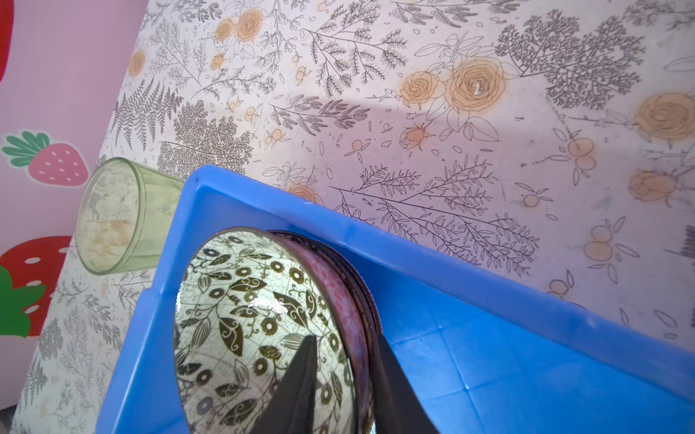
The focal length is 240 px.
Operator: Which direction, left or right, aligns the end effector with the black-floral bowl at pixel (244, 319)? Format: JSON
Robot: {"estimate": "left"}
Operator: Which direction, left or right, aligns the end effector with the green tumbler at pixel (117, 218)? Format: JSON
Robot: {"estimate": "left"}
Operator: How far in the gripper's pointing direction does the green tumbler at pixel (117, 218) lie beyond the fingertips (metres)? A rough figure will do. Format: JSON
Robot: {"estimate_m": 0.10}
